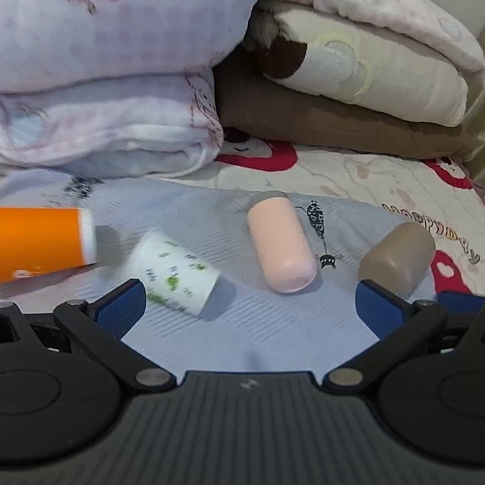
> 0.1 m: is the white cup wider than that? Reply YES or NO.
NO.
